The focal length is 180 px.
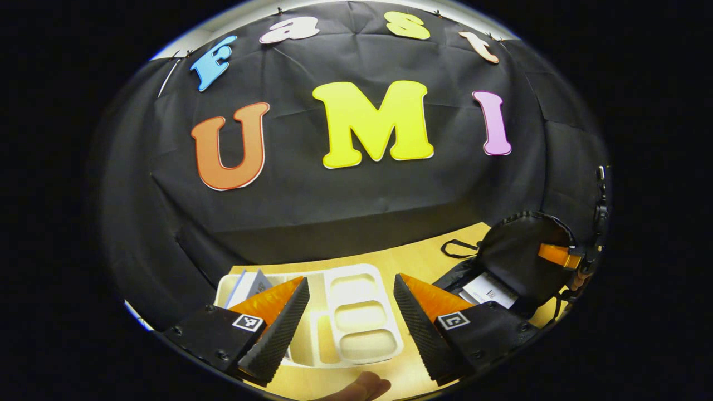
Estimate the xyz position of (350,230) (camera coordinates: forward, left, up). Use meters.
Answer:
(0.559, 0.015, -0.098)

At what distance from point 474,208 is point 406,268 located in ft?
1.279

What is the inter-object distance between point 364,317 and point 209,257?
0.704 meters

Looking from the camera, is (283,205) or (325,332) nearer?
(325,332)

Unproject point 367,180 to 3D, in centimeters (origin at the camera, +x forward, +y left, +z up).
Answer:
(51.5, -3.5, 7.6)

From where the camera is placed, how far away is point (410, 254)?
1.900 ft

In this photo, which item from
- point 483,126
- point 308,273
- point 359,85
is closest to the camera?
point 308,273

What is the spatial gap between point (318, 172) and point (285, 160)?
0.105 meters

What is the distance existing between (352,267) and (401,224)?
31.6 cm

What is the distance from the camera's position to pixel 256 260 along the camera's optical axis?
55.8 cm

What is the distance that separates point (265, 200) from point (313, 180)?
0.543 ft

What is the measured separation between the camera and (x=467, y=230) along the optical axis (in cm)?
65.0

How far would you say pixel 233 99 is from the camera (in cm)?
36.5

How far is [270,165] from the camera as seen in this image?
18.18 inches

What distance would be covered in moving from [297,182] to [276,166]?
0.084 metres

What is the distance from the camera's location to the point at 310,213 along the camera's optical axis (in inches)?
20.61

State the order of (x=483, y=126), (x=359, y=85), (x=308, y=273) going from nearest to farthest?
1. (x=308, y=273)
2. (x=359, y=85)
3. (x=483, y=126)

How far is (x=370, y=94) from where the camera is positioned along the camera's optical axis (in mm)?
423

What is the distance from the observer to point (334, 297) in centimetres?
26.7

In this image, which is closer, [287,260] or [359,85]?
[359,85]

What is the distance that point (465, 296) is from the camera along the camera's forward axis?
300 millimetres

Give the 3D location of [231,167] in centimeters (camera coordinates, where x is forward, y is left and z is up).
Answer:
(44.1, 38.5, 12.8)

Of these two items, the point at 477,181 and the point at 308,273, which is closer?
the point at 308,273
